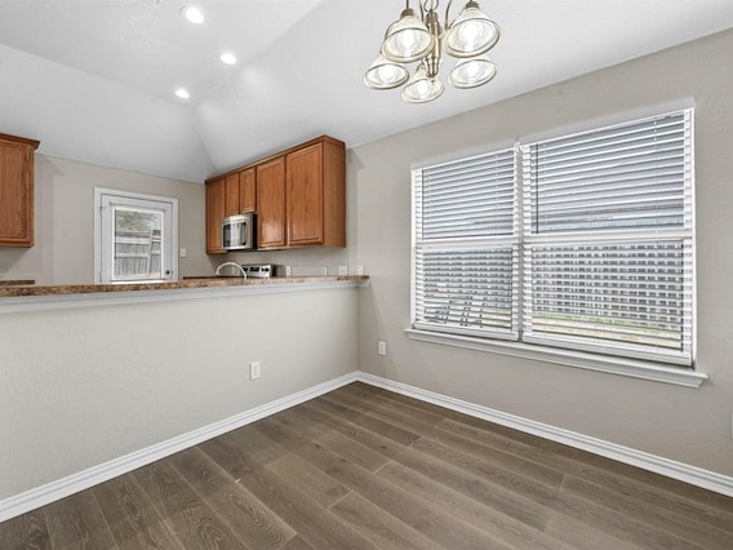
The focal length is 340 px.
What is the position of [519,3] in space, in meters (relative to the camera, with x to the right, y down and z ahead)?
(0.87, -1.56, 2.00)

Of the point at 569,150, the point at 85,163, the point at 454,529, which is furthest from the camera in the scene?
the point at 85,163

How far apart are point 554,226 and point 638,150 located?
1.96 feet

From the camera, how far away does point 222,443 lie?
218 centimetres

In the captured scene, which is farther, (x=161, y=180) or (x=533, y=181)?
(x=161, y=180)

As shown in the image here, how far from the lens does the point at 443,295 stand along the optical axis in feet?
9.61

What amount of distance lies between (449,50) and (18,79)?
3.93 metres

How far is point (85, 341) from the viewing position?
1737 mm

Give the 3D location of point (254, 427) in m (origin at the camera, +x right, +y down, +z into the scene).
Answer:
(-0.79, 1.08, 2.39)

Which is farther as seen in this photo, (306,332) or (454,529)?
(306,332)

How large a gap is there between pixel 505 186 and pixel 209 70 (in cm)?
283

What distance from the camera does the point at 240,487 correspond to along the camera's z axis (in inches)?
69.3

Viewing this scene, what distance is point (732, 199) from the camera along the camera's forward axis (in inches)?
70.9

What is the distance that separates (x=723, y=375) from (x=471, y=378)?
137cm

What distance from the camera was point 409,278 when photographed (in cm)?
308

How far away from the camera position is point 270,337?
2.64m

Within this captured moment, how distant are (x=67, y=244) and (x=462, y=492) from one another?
4.73 m

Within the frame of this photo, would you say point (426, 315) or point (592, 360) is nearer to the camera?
point (592, 360)

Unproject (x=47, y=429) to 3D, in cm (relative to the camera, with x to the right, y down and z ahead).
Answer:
(-157, 76, 163)

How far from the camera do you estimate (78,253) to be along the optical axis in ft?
13.0

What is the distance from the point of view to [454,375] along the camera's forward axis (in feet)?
9.15

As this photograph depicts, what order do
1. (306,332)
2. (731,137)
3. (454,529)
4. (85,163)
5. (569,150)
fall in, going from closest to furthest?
1. (454,529)
2. (731,137)
3. (569,150)
4. (306,332)
5. (85,163)

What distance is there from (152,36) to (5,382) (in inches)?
105
